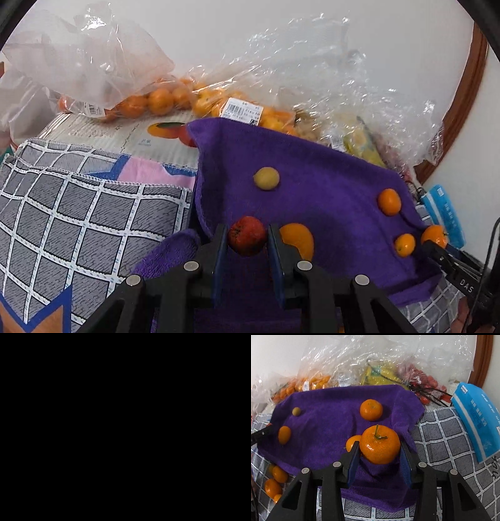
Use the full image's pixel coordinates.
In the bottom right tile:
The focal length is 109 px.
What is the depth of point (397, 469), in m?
0.131
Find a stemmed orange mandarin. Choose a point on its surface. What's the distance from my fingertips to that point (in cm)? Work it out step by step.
Where the fingertips would meet: pixel (380, 446), depth ~ 12.9 cm
Stemmed orange mandarin: pixel (380, 444), depth ~ 10.1 cm
Forward = object depth - fingertip depth = 10.1 - 12.9 = -2.8 cm
Right of the fingertips ~ -0.1 cm
Down from the fingertips ~ -1.0 cm
Distance = sqrt(forward**2 + right**2 + down**2) = sqrt((-2.8)**2 + (-0.1)**2 + (-1.0)**2) = 3.0 cm
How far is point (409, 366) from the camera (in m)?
0.234
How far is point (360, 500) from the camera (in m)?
0.100
